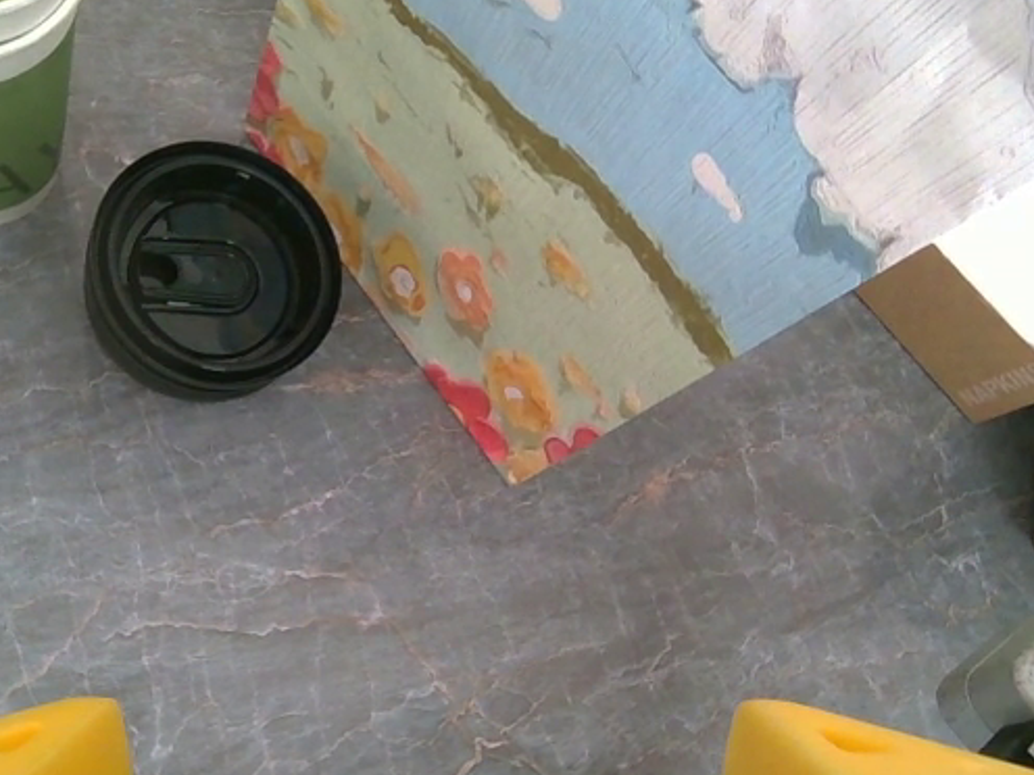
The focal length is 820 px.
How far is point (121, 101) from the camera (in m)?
0.367
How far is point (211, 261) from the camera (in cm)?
30.6
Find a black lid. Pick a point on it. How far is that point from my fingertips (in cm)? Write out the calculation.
Where the fingertips would meet: at (425, 736), depth: about 9.4 cm
Black lid: at (213, 273), depth: about 30.6 cm
Forward = object depth - fingertip depth = 30.6 - 9.4 = 21.2 cm
Right of the fingertips: about -7.6 cm
Down from the fingertips: about -9.4 cm
Distance = sqrt(forward^2 + right^2 + down^2) = sqrt(21.2^2 + (-7.6)^2 + (-9.4)^2) = 24.4 cm
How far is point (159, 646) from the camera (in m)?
0.300
